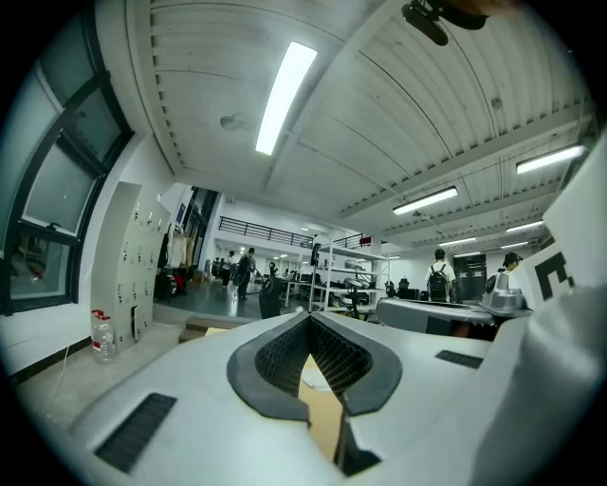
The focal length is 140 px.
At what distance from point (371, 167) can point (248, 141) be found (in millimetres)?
1768

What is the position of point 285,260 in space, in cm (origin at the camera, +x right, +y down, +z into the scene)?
(-83.6, 69.8, 549.7)

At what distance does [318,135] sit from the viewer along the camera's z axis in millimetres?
1486

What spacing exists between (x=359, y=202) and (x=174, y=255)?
154.15 inches

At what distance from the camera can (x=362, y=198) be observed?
269.9 centimetres

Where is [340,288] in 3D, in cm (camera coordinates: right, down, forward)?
(65.8, 89.9, 272.7)

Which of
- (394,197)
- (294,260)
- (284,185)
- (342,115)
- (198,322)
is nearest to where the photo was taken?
(342,115)

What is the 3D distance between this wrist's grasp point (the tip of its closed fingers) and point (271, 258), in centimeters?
552.1

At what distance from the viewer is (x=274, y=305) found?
130.1 centimetres

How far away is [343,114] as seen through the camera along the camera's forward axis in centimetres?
117.7

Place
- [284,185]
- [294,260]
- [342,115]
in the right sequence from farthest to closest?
[294,260], [284,185], [342,115]

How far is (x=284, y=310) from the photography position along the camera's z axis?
3.18 metres

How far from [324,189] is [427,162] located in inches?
68.08

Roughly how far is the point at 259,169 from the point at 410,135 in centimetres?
219.2

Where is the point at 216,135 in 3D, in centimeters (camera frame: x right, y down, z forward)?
(-120.0, -143.5, 147.0)

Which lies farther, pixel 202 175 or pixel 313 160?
pixel 202 175

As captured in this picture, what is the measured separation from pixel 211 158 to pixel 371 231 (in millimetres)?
4083

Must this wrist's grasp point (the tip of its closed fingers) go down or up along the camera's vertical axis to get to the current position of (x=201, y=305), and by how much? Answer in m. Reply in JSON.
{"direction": "down", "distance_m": 1.223}

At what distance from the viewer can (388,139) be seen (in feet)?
4.43

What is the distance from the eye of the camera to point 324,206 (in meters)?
3.24

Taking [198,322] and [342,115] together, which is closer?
[342,115]

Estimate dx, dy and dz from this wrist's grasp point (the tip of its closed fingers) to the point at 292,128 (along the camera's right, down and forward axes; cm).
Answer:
(-15.6, -125.4, 116.9)

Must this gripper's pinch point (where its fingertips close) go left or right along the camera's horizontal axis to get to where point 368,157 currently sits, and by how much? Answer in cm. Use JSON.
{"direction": "right", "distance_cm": 82.9}

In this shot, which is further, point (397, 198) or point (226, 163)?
point (397, 198)

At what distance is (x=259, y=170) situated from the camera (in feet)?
7.20

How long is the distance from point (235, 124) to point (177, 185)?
2269 mm

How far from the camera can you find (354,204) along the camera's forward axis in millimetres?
2962
